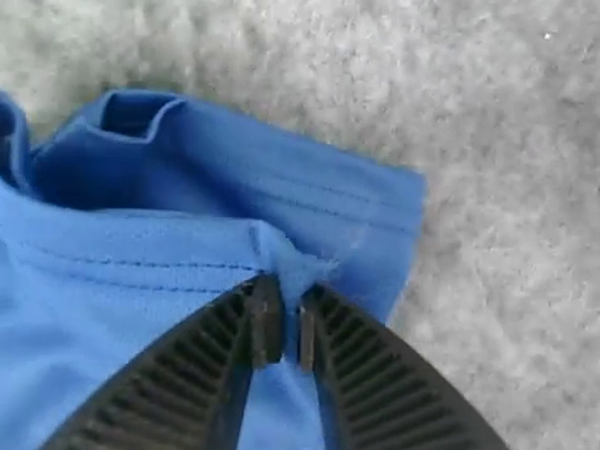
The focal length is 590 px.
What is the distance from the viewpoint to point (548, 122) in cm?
15.9

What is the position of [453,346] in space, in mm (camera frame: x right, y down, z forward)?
(50, 40, 193)

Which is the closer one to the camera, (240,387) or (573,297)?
(240,387)

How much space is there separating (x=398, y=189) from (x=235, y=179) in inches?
1.75

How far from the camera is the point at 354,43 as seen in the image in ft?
0.495

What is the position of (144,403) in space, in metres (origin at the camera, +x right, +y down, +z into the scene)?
(-0.023, 0.027, 0.091)

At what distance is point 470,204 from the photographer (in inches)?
6.72

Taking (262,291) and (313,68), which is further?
(313,68)

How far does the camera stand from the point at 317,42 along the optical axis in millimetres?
151

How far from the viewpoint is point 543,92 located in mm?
155

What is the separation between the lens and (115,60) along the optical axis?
155 mm

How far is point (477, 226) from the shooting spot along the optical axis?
0.570 feet

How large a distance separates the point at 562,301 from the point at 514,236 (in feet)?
0.096

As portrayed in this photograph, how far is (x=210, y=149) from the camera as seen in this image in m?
0.152

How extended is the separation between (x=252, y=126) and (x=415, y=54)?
0.047 m

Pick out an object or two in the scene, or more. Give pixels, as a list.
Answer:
- blue shirt (96,276)

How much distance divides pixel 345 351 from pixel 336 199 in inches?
2.27

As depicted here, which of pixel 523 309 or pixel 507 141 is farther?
pixel 523 309
